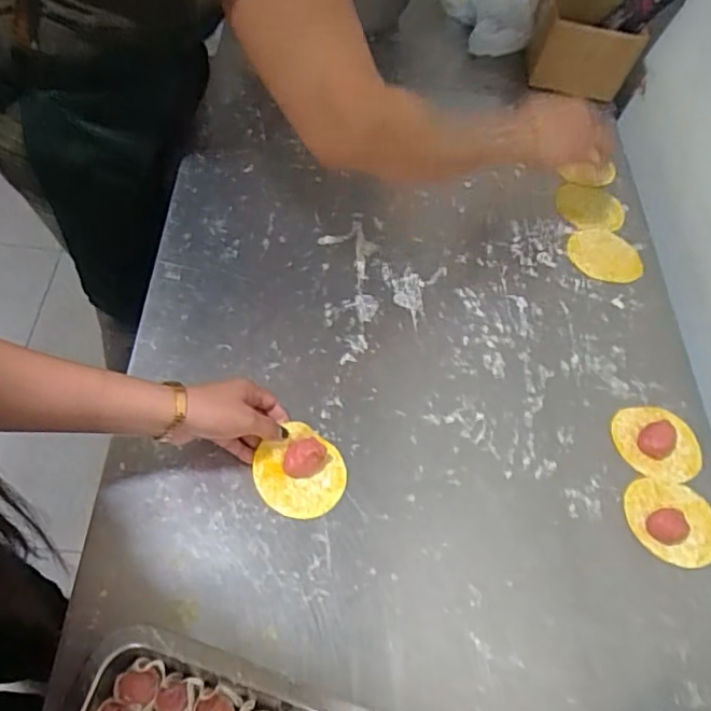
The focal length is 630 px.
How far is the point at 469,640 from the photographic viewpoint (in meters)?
0.520

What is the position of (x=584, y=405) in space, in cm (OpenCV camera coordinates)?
(23.4, 5.3, 67.6)

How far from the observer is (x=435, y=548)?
1.835 feet

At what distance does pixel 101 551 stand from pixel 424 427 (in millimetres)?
317

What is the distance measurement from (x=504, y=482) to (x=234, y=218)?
1.394 ft

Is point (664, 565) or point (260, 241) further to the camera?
point (260, 241)

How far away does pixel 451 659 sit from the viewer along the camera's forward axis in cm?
51.1

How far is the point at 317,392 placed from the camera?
0.625m

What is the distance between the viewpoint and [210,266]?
0.694 m

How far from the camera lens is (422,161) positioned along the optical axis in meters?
0.639

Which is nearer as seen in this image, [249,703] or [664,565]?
[249,703]

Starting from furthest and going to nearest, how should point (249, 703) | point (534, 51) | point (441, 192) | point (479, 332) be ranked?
point (534, 51), point (441, 192), point (479, 332), point (249, 703)

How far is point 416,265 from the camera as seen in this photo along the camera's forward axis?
73.4 centimetres

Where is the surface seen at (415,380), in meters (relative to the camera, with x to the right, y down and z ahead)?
(0.059, 0.026, 0.653)

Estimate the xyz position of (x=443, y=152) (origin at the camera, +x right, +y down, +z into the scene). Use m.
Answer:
(0.085, -0.199, 0.638)

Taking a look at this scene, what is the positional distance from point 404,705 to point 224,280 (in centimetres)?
44.4

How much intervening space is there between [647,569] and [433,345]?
0.286 m

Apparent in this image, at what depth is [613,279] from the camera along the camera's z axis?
30.39 inches

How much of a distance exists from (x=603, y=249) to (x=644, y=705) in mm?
487

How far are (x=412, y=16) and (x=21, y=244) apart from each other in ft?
4.331

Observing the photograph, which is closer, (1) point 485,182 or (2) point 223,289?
(2) point 223,289

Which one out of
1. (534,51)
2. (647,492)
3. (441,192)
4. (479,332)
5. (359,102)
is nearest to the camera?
(359,102)

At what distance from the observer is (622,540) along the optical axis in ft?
1.965
